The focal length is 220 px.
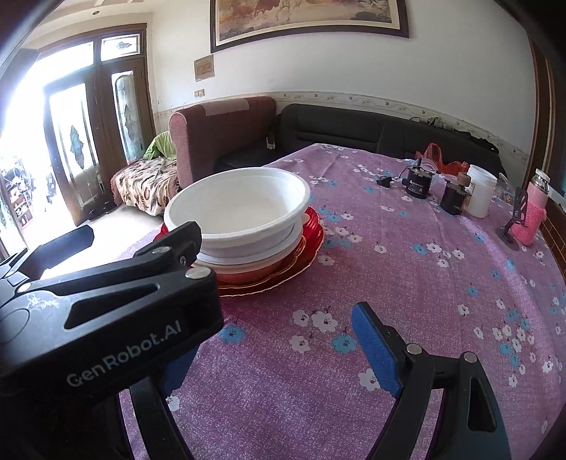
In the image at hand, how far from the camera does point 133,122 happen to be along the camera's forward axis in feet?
7.20

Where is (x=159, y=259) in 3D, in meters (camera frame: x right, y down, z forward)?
(-0.041, 0.005, 0.066)

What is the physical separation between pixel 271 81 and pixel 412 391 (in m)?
2.19

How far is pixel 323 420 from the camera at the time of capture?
125mm

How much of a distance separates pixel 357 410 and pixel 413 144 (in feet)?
5.06

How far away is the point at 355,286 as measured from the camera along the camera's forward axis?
0.23 m

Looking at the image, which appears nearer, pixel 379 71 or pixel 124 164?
pixel 379 71

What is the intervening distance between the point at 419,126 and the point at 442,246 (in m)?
1.38

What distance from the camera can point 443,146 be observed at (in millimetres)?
1037

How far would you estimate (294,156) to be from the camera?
1.923ft

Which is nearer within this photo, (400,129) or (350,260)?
(350,260)

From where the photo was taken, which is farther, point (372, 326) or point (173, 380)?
point (372, 326)

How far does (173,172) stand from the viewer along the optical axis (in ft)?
5.39

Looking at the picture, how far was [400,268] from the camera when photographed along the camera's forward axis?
0.822 feet

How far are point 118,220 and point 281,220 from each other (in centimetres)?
242.0

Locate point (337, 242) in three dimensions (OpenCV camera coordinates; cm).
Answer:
(7.9, -0.2, 28.7)

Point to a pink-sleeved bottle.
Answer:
(534, 216)

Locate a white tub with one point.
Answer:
(479, 194)

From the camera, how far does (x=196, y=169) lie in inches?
50.56
